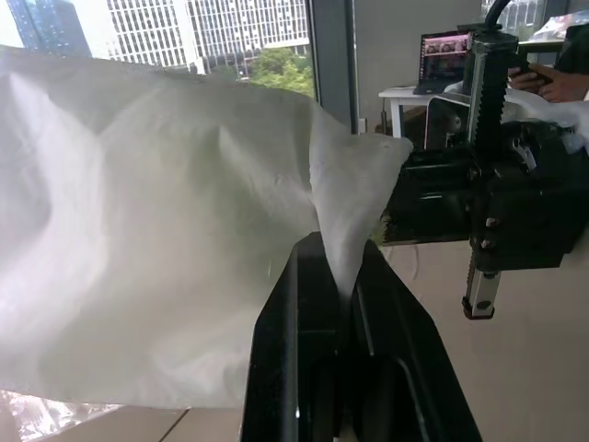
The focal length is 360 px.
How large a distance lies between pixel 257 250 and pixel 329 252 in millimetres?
38

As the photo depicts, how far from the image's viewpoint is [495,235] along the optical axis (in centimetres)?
13.6

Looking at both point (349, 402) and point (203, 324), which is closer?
point (349, 402)

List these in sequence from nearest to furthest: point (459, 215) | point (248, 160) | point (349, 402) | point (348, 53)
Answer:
point (349, 402), point (248, 160), point (459, 215), point (348, 53)

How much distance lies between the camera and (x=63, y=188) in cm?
12.3

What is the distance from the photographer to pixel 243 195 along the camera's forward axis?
0.10 m

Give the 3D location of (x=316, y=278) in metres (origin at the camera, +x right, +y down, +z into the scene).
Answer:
(0.004, 0.010, 0.068)

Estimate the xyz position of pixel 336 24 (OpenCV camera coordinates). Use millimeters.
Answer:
(104, -492, 890)

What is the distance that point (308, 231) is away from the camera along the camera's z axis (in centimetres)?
10.0

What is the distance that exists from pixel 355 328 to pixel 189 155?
0.233ft

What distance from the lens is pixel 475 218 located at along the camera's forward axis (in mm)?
137

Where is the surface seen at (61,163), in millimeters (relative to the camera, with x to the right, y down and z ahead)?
(-78, -20, 121)

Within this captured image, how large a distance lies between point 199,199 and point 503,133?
0.12 metres

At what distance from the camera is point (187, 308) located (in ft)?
0.38

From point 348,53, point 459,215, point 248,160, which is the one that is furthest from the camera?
point 348,53

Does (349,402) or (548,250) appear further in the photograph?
(548,250)

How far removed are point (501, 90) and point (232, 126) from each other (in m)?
0.10

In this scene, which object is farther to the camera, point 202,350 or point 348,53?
point 348,53

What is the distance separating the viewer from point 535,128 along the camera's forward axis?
0.430 ft

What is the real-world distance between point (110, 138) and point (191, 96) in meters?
0.03

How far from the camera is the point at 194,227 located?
0.359 feet

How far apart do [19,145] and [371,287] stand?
5.12 inches

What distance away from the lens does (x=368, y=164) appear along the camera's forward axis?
0.09 meters
